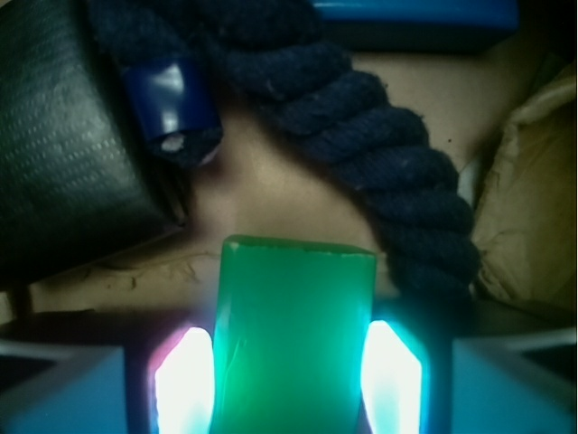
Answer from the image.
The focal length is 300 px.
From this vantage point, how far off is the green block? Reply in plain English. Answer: Estimated at 6 centimetres.
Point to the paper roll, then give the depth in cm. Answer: This image doesn't seem to have a paper roll in it.
